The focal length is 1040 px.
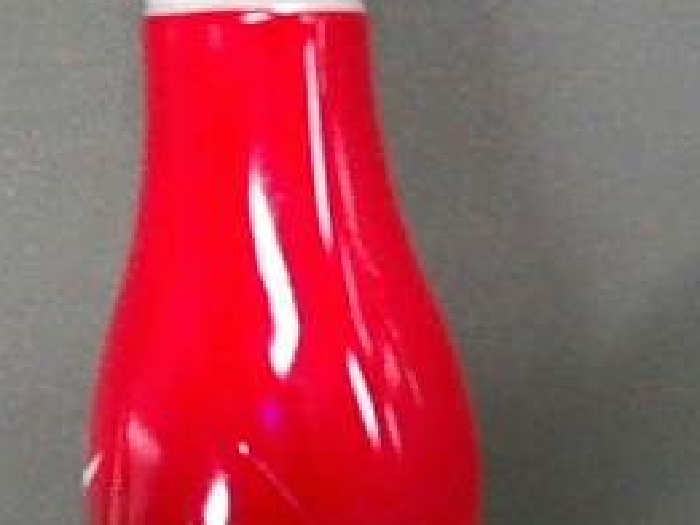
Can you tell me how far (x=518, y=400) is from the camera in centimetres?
15.4

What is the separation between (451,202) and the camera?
149 mm

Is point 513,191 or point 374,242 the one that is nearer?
point 374,242

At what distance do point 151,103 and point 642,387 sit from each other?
8.3 centimetres

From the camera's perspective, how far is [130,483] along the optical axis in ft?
0.38

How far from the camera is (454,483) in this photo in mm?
122

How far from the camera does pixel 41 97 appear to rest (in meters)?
0.15

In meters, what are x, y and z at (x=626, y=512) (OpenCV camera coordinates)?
(0.042, 0.038, 0.157)

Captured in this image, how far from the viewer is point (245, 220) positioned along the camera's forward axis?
0.371 feet

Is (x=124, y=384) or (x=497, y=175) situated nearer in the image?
(x=124, y=384)

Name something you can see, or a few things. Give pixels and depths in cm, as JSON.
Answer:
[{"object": "red bottle", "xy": [274, 443], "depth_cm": 11.2}]

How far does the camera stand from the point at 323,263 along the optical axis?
11.4cm

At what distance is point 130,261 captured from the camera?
0.12m

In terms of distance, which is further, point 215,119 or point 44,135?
point 44,135

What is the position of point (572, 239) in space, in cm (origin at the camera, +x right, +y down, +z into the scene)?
(3.2, -0.3, 15.0)

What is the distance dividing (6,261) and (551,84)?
0.08m

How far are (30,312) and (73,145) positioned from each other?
0.085 ft

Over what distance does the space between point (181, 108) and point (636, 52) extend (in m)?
0.07
